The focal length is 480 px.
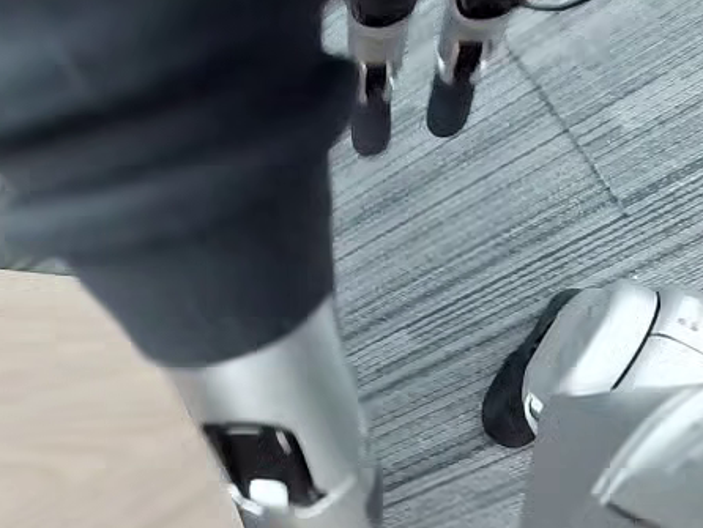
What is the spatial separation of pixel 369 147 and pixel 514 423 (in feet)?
1.373

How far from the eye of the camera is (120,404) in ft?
1.654

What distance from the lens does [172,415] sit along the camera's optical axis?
58.5 centimetres

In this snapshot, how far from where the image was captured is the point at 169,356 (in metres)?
0.058

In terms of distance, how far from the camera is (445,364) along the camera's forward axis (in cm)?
58.8

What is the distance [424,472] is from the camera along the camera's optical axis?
581 millimetres

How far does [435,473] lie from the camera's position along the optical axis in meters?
0.578

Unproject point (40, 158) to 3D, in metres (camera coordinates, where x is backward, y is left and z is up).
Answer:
(-0.043, 0.030, 0.010)

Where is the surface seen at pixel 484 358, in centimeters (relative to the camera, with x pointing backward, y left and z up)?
(-58.0, -15.2, -11.0)

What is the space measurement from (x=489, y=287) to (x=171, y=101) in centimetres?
57.4

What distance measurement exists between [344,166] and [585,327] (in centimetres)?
34.1

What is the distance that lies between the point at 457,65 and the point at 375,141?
0.048m

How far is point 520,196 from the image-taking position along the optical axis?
0.589 metres

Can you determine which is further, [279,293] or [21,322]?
[21,322]

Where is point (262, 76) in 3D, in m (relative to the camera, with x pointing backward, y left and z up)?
(-0.046, 0.009, 0.018)

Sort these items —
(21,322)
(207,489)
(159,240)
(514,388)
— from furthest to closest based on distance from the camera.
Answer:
(207,489) > (514,388) > (21,322) > (159,240)

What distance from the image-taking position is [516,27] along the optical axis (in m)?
0.606

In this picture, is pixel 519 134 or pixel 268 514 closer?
pixel 268 514

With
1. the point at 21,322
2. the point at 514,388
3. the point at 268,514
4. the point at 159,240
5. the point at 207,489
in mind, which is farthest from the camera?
the point at 207,489

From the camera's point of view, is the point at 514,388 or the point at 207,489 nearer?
the point at 514,388

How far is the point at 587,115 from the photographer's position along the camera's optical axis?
58.1cm

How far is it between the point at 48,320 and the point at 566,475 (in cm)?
48.0

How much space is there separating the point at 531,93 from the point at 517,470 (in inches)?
17.16
